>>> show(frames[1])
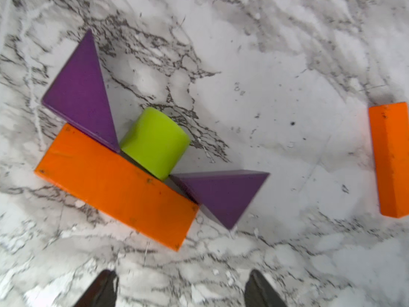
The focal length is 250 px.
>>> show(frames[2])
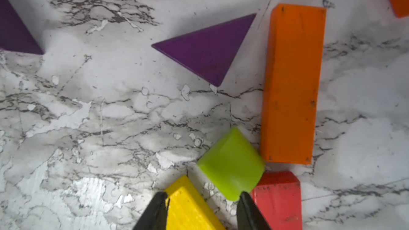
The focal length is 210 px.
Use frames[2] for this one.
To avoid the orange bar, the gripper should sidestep left.
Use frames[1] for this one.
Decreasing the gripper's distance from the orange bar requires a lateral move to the left.
